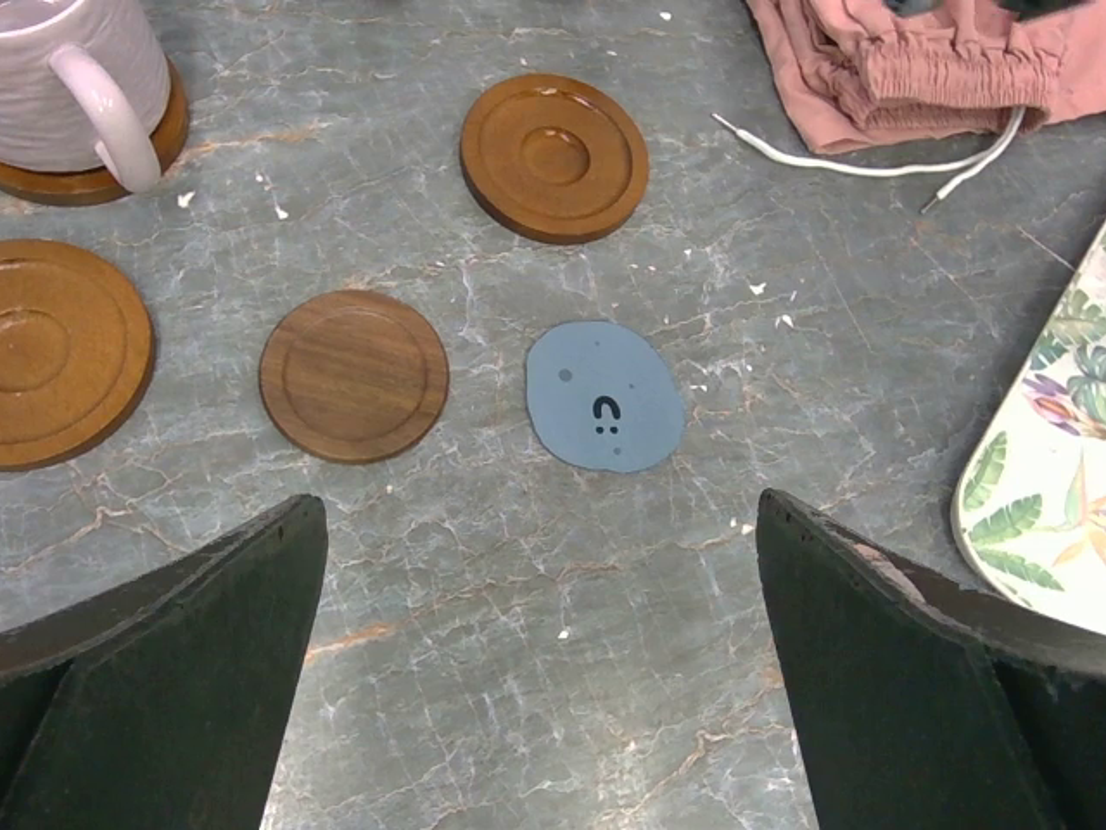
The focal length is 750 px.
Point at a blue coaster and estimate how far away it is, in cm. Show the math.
Location: (603, 405)
Opposite edges: (527, 396), (680, 396)
Size in pixels = 680 - 527 = 153 px
Physical size: about 8.2 cm
Depth = focal length * physical size / size in pixels = 750 * 8.2 / 153 = 40.2 cm
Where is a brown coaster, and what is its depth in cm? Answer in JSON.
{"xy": [14, 336], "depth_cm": 33.3}
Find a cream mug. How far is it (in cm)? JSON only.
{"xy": [38, 70], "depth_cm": 29.8}
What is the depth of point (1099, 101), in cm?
53.2
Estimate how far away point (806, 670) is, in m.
0.120
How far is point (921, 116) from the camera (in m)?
0.488
